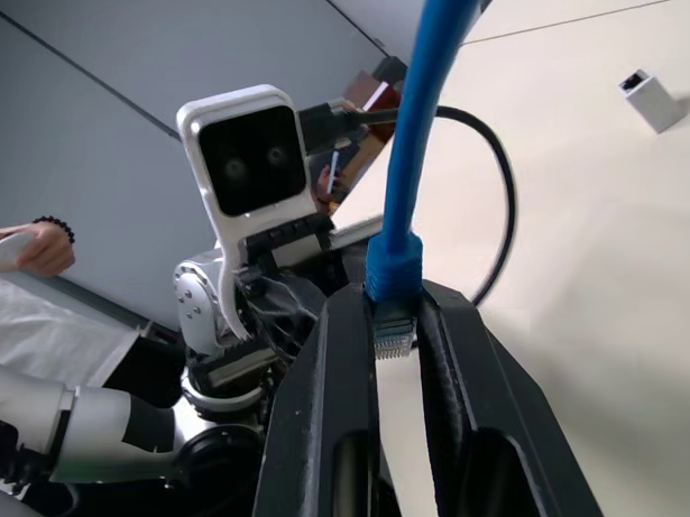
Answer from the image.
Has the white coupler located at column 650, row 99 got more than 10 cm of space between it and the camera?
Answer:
yes
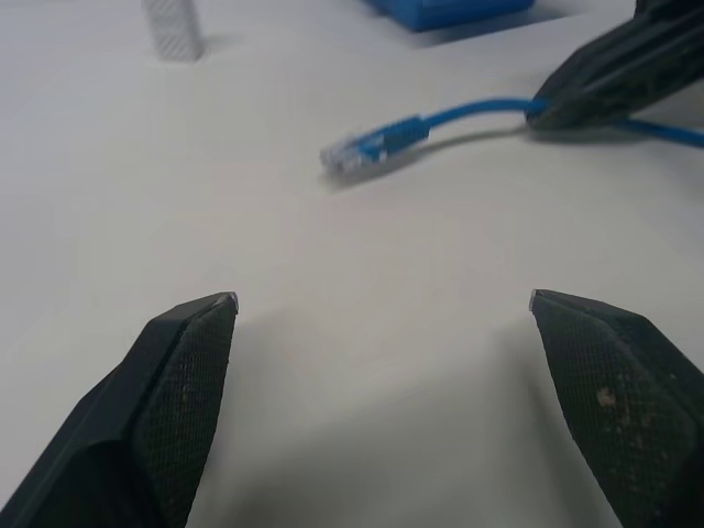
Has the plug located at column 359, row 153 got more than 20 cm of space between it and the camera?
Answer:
no
